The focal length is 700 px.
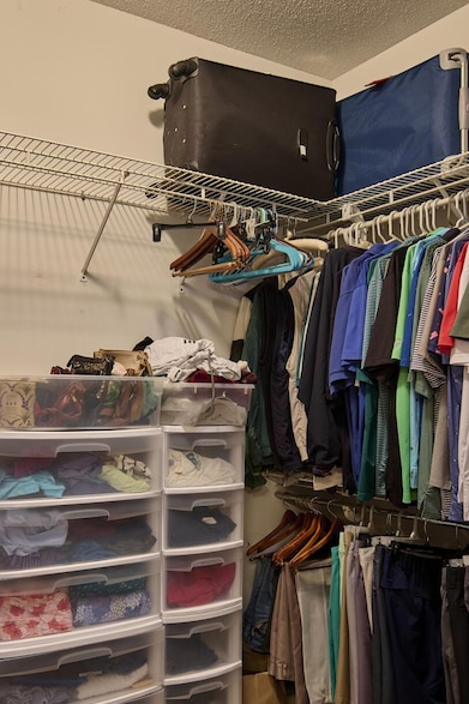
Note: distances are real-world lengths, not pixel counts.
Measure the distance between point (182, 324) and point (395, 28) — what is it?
1.34 m

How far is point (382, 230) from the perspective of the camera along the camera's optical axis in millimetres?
2723

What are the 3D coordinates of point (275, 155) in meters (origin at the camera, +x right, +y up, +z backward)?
(0.14, 0.67, -2.51)

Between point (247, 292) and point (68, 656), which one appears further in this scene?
point (247, 292)

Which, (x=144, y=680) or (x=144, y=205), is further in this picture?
(x=144, y=205)

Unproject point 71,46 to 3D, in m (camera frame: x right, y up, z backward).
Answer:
(-0.56, 1.04, -2.46)

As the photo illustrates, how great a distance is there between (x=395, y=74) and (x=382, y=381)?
4.15 ft

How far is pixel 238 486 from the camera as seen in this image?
2262 mm

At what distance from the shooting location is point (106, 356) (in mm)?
2180

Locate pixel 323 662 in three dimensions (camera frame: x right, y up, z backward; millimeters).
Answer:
(308, -1077, -2390)

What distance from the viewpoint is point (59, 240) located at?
239 cm

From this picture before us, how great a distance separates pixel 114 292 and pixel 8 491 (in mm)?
901

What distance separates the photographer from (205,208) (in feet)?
8.65

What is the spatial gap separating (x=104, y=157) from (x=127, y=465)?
1086 mm

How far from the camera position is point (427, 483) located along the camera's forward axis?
1.94 metres

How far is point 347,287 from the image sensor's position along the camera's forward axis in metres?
2.24

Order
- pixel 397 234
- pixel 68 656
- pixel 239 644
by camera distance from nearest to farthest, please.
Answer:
pixel 68 656 < pixel 239 644 < pixel 397 234

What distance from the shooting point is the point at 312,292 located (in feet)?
7.95

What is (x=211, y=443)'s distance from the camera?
226 cm

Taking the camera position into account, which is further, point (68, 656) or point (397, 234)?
point (397, 234)

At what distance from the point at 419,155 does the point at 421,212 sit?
0.61 feet

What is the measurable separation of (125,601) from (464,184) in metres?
1.68

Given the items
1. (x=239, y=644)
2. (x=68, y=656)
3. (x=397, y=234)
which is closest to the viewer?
(x=68, y=656)
